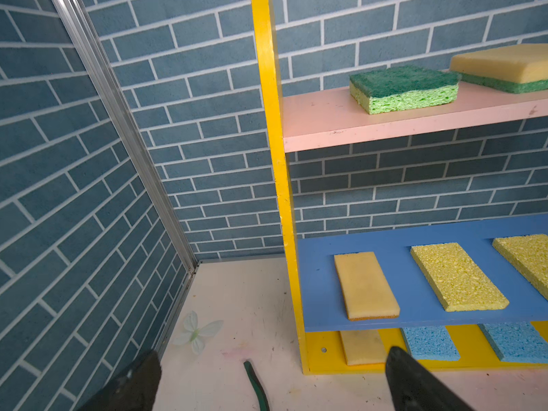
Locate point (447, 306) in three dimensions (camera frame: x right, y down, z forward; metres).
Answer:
(0.247, 0.135, 0.322)

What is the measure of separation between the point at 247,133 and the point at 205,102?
107 mm

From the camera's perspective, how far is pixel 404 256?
1.386ft

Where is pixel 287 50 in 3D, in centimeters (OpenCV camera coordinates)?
(2.4, -27.2, 46.2)

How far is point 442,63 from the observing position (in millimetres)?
460

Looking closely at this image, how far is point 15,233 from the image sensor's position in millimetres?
311

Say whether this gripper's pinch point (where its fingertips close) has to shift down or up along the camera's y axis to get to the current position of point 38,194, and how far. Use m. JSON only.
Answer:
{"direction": "up", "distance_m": 0.074}

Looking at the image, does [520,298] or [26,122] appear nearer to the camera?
[520,298]

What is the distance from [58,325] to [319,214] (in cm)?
57.2

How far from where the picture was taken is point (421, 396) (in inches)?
2.57

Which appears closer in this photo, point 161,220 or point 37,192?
point 37,192

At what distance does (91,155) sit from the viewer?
17.79 inches

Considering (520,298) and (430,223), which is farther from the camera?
(430,223)

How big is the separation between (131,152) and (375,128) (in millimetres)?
552

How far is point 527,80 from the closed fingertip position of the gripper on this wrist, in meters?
0.273

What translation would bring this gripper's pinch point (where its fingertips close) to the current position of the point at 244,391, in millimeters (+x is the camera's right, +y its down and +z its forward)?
(-53, 267, 315)

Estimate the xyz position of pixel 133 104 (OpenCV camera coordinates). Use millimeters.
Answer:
(-314, -209, 528)

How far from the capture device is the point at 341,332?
0.435 metres

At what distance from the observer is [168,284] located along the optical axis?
0.637 meters

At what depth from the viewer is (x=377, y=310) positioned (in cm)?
32.4

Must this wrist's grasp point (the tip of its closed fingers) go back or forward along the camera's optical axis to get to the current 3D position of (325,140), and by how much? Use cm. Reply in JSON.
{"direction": "forward", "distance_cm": 11.2}

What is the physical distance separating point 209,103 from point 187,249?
0.410m

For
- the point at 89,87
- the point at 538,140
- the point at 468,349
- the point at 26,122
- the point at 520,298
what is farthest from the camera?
the point at 538,140

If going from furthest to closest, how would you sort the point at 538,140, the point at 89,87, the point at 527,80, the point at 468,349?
1. the point at 538,140
2. the point at 89,87
3. the point at 468,349
4. the point at 527,80

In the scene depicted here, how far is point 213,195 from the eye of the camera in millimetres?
633

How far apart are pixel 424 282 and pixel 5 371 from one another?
1.987ft

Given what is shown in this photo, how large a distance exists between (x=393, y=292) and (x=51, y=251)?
548mm
